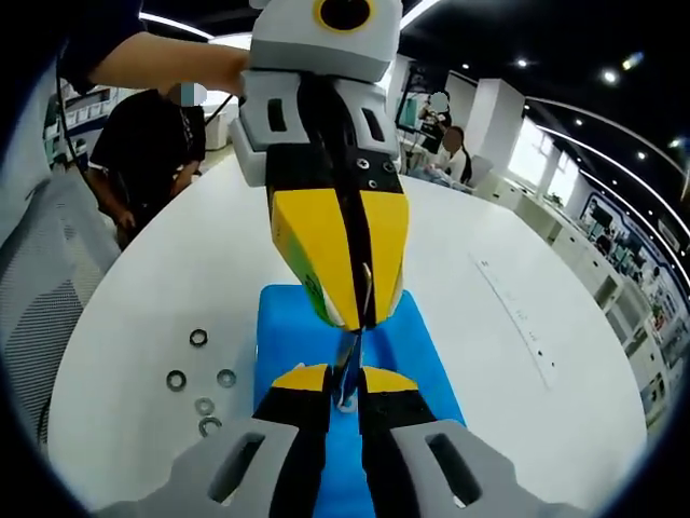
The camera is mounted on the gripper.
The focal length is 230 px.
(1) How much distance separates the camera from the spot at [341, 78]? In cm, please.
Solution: 9.7
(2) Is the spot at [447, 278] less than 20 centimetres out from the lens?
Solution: No
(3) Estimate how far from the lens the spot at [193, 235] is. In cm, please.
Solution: 26.9
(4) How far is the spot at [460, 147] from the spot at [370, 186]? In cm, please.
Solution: 226.8
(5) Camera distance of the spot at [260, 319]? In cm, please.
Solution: 14.3
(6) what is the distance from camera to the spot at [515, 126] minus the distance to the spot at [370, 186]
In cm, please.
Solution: 262.9
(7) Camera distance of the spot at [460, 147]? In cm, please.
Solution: 176.8
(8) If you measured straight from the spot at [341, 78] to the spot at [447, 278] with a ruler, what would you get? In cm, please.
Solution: 29.2
